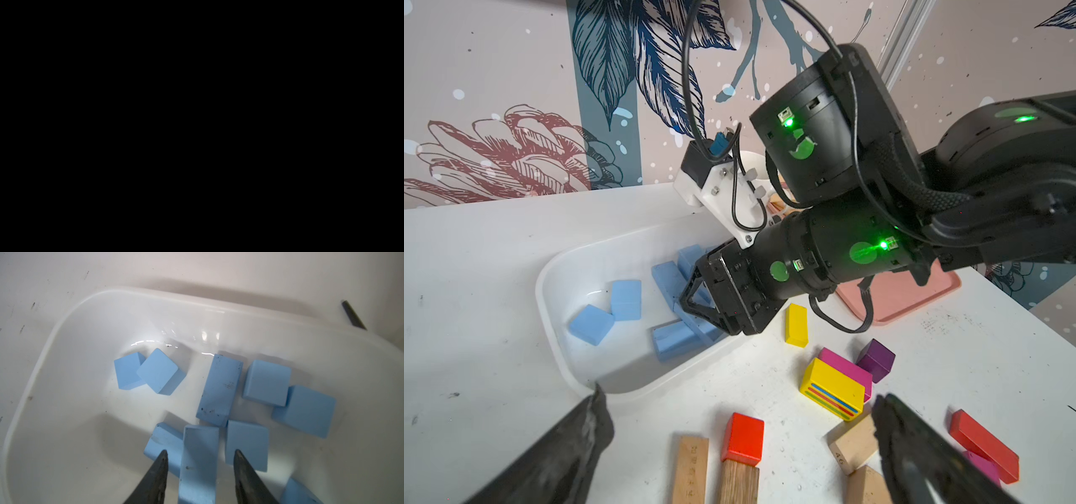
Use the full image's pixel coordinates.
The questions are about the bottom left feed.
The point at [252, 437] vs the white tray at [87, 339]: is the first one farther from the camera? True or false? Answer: false
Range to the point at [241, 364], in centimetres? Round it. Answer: It's roughly 13cm from the lens.
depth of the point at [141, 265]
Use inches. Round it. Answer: Maybe 8in.
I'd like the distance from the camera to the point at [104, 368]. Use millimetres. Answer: Around 155mm.
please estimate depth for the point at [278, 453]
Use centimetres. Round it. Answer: It's about 13cm away.
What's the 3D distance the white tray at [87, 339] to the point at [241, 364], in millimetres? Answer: Roughly 144mm in a straight line.
